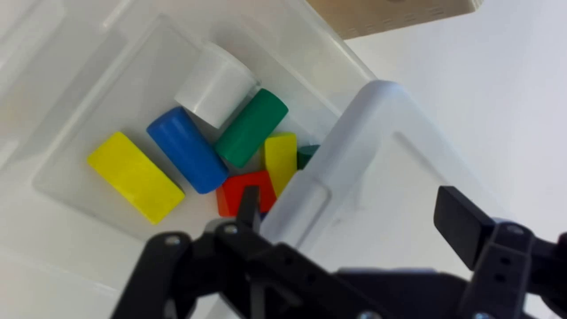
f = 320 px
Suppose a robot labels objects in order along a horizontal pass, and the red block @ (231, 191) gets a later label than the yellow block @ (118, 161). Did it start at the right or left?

Left

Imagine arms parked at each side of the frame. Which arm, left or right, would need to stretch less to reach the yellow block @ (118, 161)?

Left

